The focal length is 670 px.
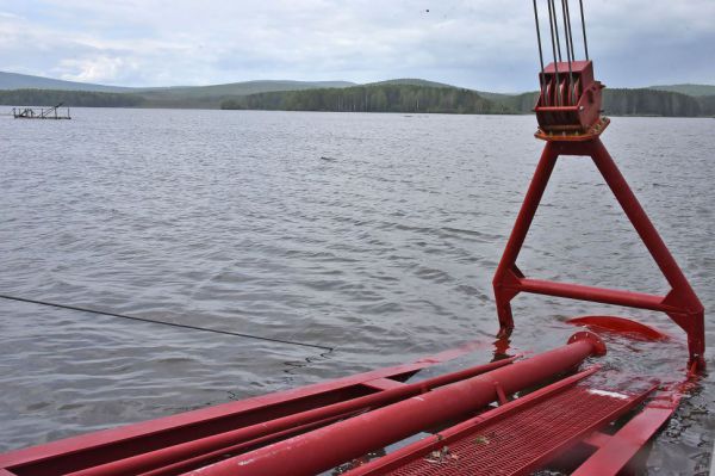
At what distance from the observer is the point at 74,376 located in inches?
319

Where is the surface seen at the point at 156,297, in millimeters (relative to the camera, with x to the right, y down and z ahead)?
(-3494, 1037, 11641)

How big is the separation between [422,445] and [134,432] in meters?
2.24

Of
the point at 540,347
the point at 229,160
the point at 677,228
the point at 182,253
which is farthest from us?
the point at 229,160

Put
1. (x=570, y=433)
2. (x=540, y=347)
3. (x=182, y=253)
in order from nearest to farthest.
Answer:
(x=570, y=433), (x=540, y=347), (x=182, y=253)

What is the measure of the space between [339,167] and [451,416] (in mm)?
38400

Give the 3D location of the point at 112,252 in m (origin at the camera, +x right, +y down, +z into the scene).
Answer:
(-5.66, 0.33, 15.48)

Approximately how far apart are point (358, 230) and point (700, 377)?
12275mm

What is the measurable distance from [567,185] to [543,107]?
1102 inches

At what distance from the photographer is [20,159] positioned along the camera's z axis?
42.7 meters

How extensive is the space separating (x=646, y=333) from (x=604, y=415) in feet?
12.2

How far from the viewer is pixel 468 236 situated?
18.9 metres

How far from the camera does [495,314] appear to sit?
11.5 metres

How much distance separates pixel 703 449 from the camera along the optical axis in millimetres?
6469

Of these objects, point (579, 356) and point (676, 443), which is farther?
point (579, 356)

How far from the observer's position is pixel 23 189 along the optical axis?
2750 cm

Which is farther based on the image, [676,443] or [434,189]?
[434,189]

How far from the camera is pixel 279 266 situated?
47.7ft

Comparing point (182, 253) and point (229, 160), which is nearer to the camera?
point (182, 253)

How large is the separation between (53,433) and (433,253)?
11080mm

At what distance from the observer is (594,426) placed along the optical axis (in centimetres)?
582

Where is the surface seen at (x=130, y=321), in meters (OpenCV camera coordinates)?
(-3.49, 1.28, 10.28)

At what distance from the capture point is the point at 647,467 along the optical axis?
5.97m
